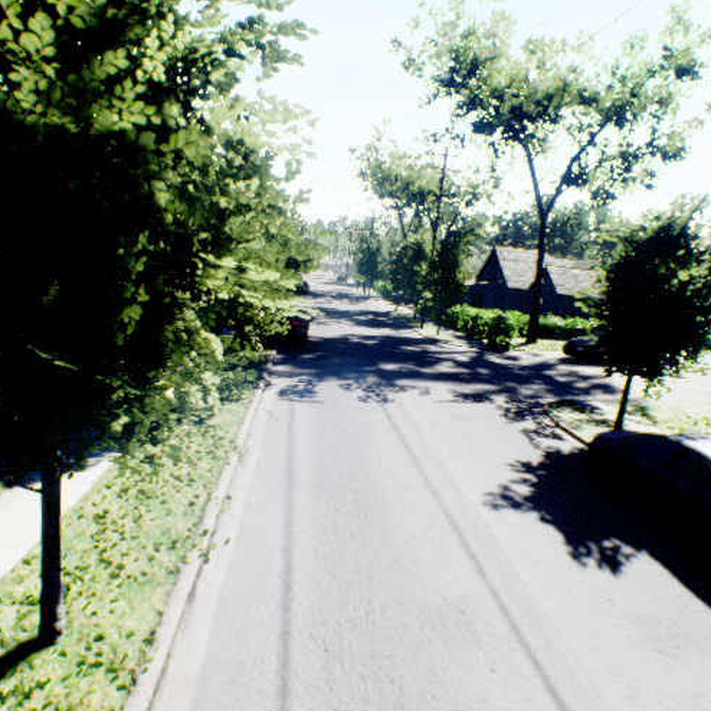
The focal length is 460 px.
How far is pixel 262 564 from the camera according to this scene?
6107 millimetres

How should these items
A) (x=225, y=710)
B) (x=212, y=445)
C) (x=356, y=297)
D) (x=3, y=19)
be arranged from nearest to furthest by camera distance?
1. (x=3, y=19)
2. (x=225, y=710)
3. (x=212, y=445)
4. (x=356, y=297)

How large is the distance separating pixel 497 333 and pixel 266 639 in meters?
24.6

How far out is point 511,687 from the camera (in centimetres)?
476

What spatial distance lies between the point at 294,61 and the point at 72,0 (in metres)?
2.40

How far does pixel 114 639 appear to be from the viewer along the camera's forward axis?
14.9ft

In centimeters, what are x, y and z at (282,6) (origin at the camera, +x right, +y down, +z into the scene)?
(-65, -311, 406)

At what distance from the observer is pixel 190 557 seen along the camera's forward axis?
5.89m

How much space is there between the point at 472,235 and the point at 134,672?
44.4m

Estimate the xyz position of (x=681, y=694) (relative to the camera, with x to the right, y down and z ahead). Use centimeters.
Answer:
(338, 353, 497)

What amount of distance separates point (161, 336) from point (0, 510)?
18.2 ft

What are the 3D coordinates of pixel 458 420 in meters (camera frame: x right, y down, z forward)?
(2.90, 1.87, 13.25)

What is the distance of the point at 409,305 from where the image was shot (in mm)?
55406

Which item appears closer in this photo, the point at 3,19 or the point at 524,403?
the point at 3,19

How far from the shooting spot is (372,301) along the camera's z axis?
55.4 meters

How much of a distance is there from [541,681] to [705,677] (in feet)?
6.37

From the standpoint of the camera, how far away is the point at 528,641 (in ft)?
17.7

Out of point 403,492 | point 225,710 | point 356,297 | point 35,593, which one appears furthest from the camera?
point 356,297

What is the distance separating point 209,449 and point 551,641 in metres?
6.53

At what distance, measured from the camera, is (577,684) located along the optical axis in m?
4.91

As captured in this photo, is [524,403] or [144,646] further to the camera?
[524,403]

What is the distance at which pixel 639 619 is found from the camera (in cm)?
602

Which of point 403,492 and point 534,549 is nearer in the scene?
point 534,549
